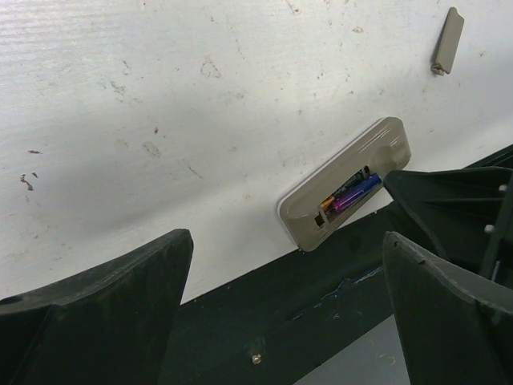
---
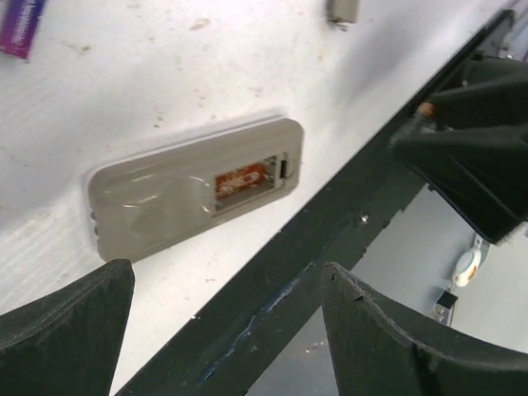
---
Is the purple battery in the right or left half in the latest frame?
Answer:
left
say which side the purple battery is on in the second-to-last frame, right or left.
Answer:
right
